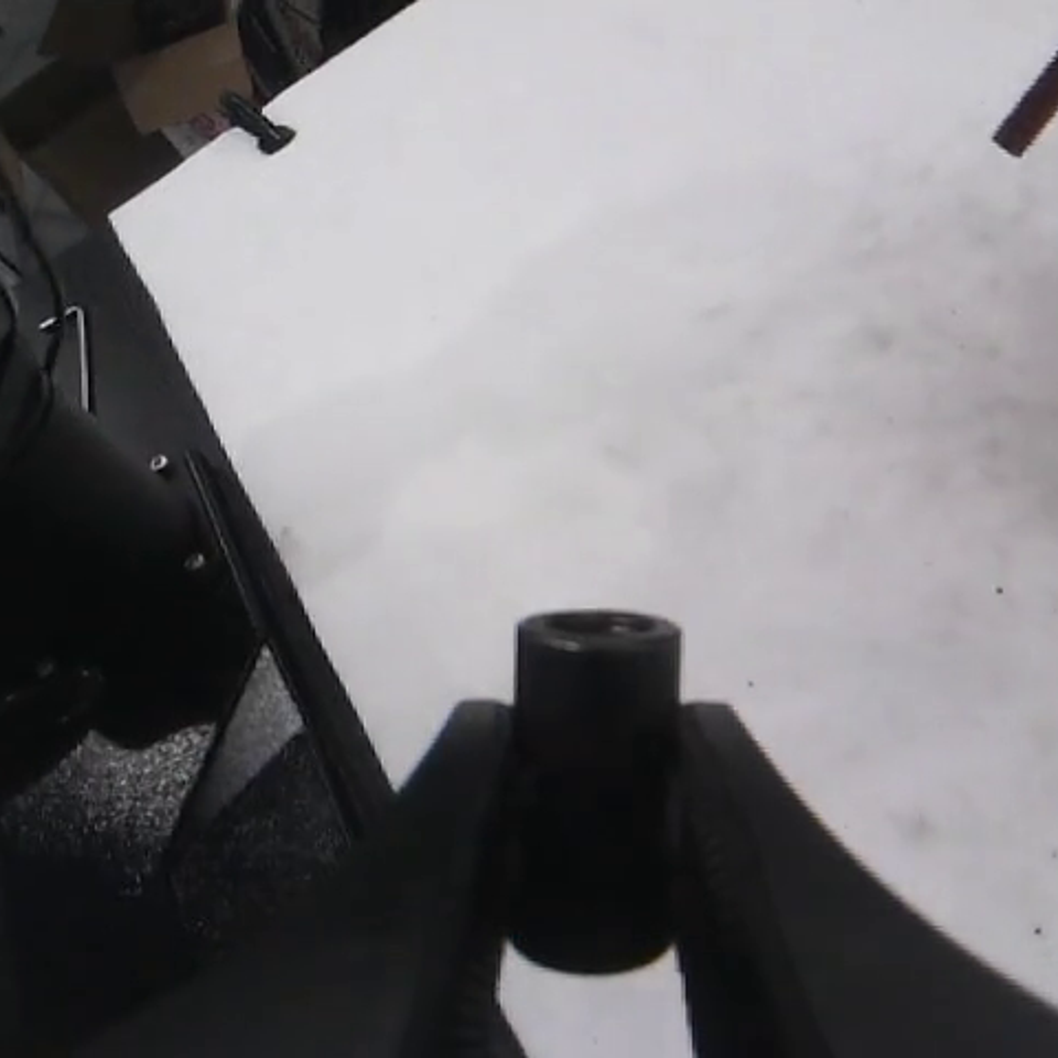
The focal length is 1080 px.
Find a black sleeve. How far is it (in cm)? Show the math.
Location: (598, 662)
Opposite edges: (586, 973), (599, 612)
Span in the image = √((599 - 586)² + (973 - 612)²) = 361 px
True span ≈ 3.6 cm
Distance = focal length · true span / span in the image = 1080 · 3.6 / 361 = 10.8 cm
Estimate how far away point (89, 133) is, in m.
1.923
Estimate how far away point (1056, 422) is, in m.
0.357
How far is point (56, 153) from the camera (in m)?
1.943
